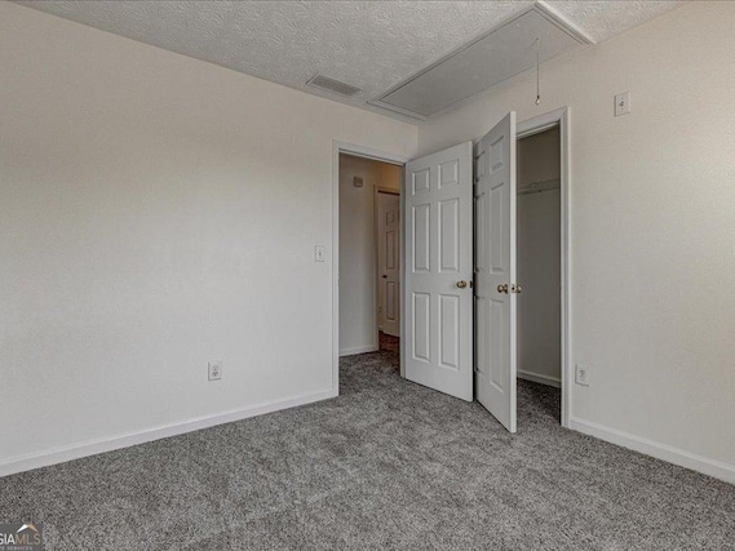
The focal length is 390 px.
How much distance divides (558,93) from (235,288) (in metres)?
2.48

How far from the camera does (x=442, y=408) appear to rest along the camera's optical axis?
283 centimetres

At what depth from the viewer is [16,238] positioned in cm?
199

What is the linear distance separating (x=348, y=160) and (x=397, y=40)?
7.94ft

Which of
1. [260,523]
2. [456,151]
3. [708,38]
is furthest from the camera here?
[456,151]

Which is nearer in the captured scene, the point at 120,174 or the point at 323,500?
the point at 323,500

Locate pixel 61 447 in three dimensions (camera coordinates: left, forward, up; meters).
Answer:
(1.63, 2.10, -0.91)

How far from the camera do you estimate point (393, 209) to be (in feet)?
18.1

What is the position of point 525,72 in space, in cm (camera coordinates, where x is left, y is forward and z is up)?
(-107, 263, 138)

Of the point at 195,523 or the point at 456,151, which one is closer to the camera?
the point at 195,523

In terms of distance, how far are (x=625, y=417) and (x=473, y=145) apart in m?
2.13

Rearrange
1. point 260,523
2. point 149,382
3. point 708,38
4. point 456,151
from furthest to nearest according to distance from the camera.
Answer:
1. point 456,151
2. point 149,382
3. point 708,38
4. point 260,523

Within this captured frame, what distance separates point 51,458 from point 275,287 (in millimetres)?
1531

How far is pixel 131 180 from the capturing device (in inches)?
90.1

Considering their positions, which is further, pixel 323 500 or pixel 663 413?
pixel 663 413

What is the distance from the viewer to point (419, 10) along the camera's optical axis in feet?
6.54

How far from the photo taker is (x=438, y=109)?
3295mm

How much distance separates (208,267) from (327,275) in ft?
2.96

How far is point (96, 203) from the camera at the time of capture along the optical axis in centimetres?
219

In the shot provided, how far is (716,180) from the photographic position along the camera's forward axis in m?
1.87

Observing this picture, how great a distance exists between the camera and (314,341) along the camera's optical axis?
302 centimetres

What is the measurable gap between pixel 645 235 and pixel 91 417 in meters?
3.22

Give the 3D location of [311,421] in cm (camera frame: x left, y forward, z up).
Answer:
(37, 261, -97)
